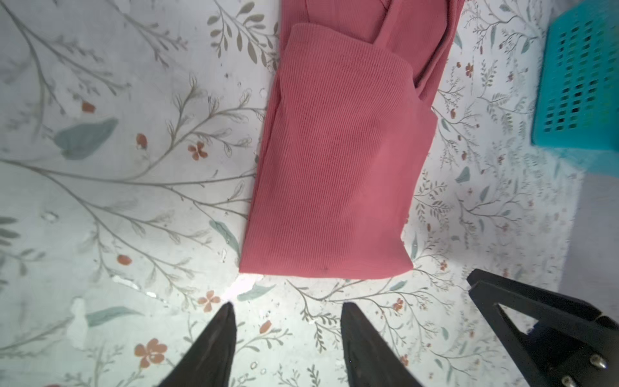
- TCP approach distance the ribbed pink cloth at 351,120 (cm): 11.5
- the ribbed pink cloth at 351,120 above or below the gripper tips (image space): above
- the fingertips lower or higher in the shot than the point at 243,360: higher
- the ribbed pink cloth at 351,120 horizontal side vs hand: right
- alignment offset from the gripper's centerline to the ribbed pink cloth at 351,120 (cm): 4.9 to the right; 5.8 up
